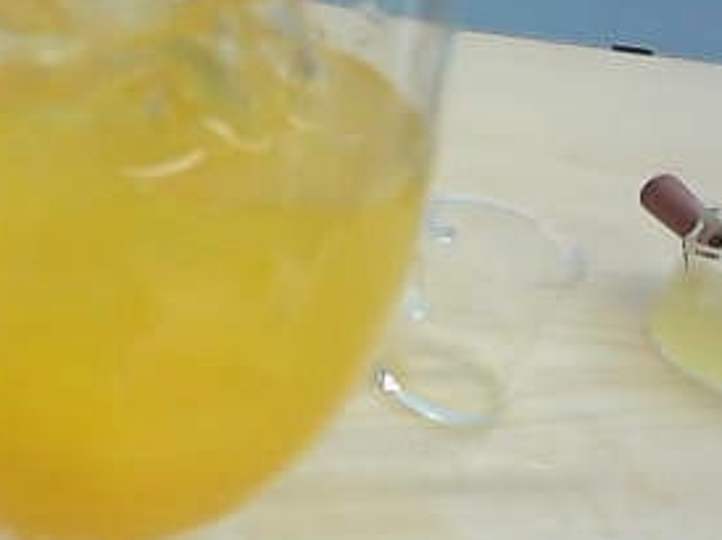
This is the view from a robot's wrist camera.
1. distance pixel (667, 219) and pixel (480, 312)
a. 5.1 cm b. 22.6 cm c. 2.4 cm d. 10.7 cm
d
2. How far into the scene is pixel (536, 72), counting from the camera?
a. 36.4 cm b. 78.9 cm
b
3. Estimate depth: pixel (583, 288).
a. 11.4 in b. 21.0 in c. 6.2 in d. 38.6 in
b
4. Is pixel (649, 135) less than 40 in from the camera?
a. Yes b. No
a
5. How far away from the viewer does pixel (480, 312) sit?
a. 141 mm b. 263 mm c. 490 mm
c
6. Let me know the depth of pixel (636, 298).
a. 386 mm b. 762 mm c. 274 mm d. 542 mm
d
